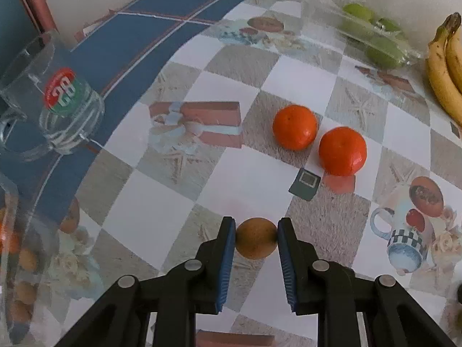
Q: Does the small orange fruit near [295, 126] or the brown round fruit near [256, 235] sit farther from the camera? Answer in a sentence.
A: Between the brown round fruit near [256, 235] and the small orange fruit near [295, 126], the one that lies farther from the camera is the small orange fruit.
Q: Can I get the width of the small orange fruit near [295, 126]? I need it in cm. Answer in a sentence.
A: In reality, the small orange fruit near [295, 126] is 3.5cm wide.
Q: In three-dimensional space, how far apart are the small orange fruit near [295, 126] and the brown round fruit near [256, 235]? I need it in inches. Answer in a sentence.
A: The small orange fruit near [295, 126] and the brown round fruit near [256, 235] sit about 3.4in from each other.
